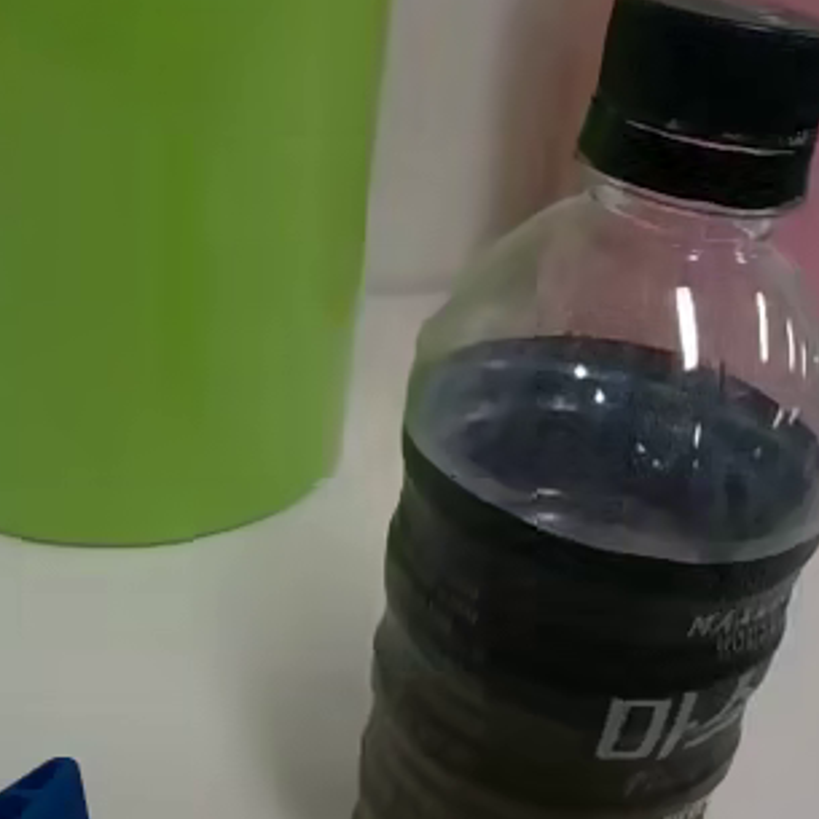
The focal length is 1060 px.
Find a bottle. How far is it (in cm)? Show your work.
Location: (600, 546)
Opposite edges: (404, 488), (817, 543)
Apparent size = sqrt((817 - 404)^2 + (543 - 488)^2) = 417 px
Physical size: about 6.1 cm
Distance from the camera = focal length * physical size / apparent size = 1060 * 6.1 / 417 = 15.5 cm
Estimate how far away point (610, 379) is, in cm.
13.9
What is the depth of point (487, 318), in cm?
14.7
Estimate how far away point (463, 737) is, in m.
0.17
